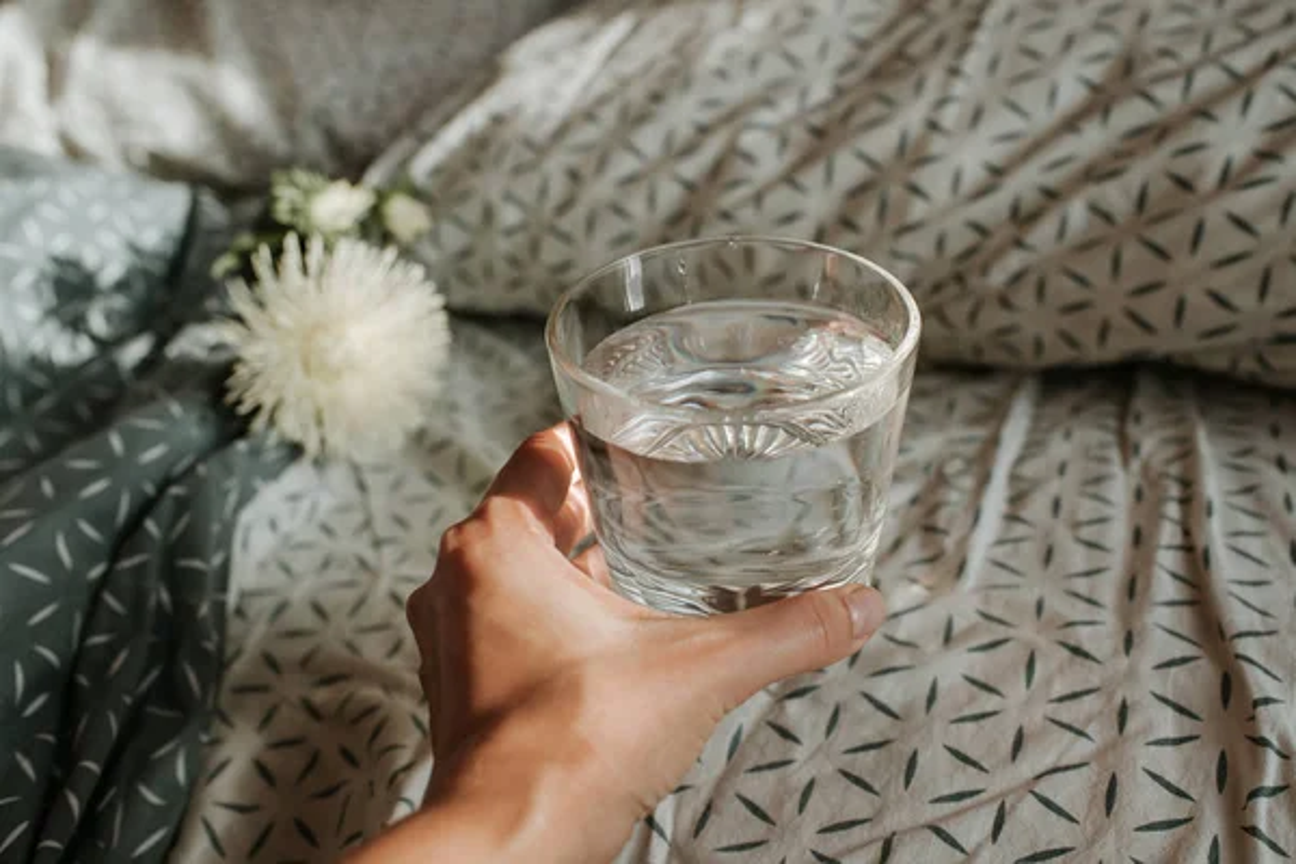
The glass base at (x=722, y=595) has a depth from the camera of 16 in.
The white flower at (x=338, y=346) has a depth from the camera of 21 in.
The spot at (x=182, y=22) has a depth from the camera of 29 in.
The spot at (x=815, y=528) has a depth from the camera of 16 in.
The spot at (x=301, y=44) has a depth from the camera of 29 in.
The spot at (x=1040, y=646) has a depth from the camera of 18 in.
